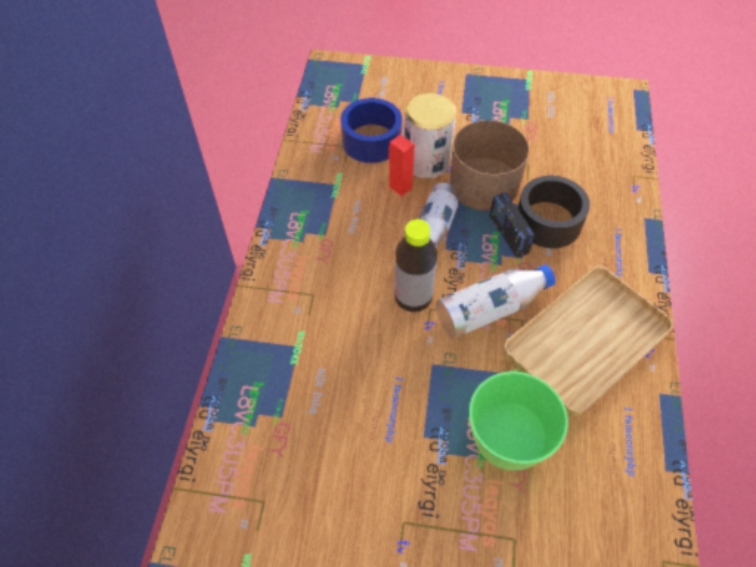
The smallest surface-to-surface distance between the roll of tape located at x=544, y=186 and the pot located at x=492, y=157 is 0.012 metres.
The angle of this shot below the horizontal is 56 degrees.
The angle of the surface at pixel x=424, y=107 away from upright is 90 degrees.
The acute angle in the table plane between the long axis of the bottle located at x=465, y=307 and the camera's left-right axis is 26 degrees.
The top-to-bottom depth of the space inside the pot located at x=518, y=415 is 0.055 metres.
